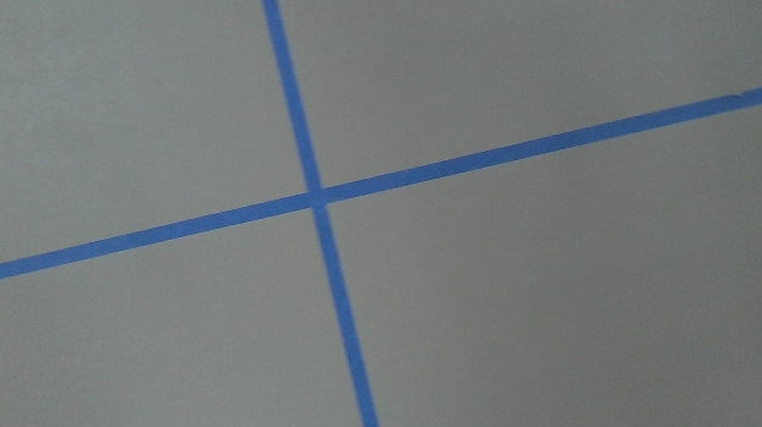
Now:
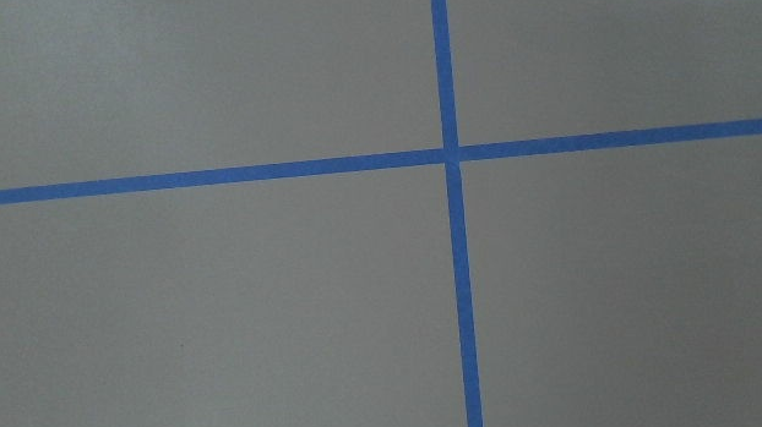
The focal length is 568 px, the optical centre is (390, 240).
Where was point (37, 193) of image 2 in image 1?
out of view
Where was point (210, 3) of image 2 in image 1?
[54, 77]
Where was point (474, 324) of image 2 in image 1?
[363, 370]
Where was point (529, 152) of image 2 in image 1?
[395, 184]
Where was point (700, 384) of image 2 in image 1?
[604, 402]
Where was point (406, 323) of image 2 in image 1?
[292, 379]
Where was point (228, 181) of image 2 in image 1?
[93, 256]
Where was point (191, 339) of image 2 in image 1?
[75, 425]
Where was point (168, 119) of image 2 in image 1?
[25, 200]
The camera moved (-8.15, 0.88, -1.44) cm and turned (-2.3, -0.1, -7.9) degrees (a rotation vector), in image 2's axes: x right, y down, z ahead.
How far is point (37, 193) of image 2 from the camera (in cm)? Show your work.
Match in image 1: out of view, so can't triangulate
Depth by eye ≈ 38.8 cm
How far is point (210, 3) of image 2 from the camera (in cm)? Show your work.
Match in image 1: (54, 77)
Lens distortion: small
With the camera's turn undone = (54, 77) rotated by (2.3, 0.1, 7.9) degrees = (78, 7)
Parallax in x = 78 - 210 = -132 px
Pixels from centre = 78 - 390 = -312 px
Depth = (focal length · move right - pixels from centre · move ahead) / parallax = (568 · (-8.15) - (-312) · (-1.44)) / (-132) = (-4629.2 - 449.28) / (-132) = -5078.48 / (-132) = 38.5 cm
